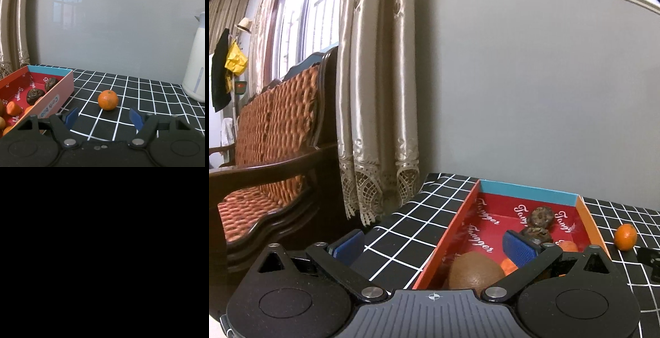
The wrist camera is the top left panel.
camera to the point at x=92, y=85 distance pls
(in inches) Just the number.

12.9

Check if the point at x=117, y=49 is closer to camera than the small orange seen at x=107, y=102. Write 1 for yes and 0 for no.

0

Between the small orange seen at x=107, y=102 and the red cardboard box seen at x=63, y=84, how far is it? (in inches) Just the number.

3.8

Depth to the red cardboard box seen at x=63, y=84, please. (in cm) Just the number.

23.2

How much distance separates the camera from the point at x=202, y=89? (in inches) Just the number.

9.1

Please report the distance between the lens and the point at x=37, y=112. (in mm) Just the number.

151

